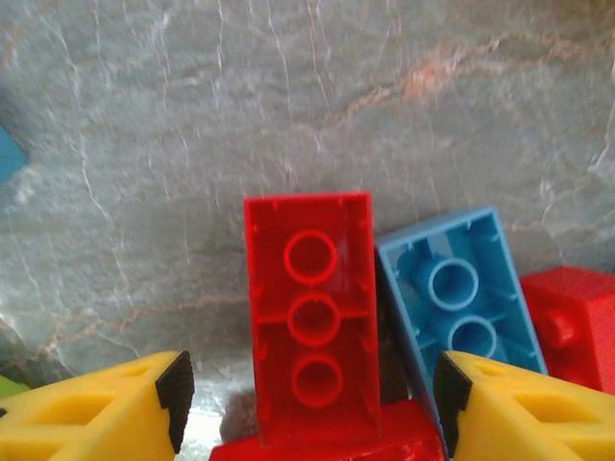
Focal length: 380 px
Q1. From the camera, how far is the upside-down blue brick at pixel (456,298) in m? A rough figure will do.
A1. About 0.10 meters from the camera.

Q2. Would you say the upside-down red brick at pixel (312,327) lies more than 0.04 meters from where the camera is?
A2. yes

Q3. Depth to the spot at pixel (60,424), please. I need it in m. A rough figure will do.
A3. Roughly 0.06 meters.

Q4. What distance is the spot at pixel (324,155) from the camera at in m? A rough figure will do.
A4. Roughly 0.12 meters from the viewpoint.

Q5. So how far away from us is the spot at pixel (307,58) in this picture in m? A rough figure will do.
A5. Roughly 0.11 meters from the viewpoint.

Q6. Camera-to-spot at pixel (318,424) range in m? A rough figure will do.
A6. 0.10 meters from the camera.

